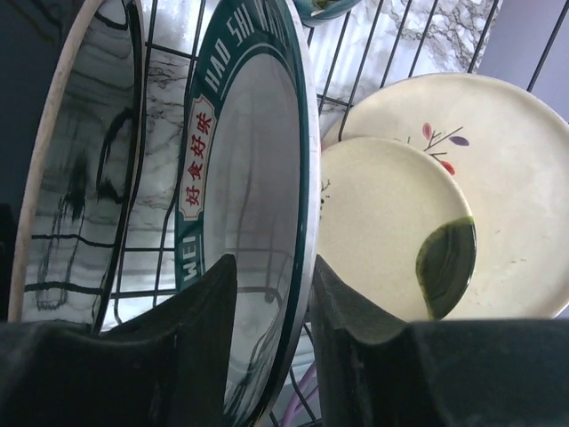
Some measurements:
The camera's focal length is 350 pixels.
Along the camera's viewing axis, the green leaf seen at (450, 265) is 23.2 centimeters out.
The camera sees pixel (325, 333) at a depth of 8.9 centimeters.
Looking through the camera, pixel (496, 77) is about 36.9 centimeters away.
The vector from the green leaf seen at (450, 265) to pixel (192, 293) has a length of 19.1 centimeters.
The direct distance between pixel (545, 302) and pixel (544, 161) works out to 9.2 centimeters.
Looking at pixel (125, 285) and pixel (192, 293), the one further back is pixel (125, 285).
